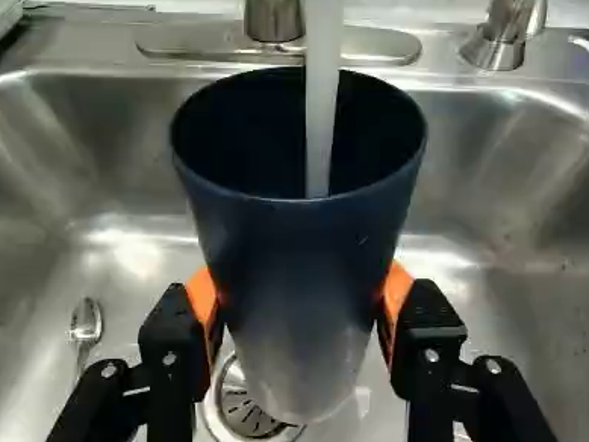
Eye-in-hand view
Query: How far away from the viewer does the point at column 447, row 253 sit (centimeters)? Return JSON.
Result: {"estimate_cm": 40.9}
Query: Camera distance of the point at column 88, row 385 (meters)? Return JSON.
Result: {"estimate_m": 0.116}
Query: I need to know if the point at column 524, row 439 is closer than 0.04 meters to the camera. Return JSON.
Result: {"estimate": false}
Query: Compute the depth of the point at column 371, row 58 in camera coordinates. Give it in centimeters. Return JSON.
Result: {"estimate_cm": 30.6}
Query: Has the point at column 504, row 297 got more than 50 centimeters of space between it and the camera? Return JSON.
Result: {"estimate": false}
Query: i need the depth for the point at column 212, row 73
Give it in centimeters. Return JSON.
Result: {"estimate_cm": 30.5}
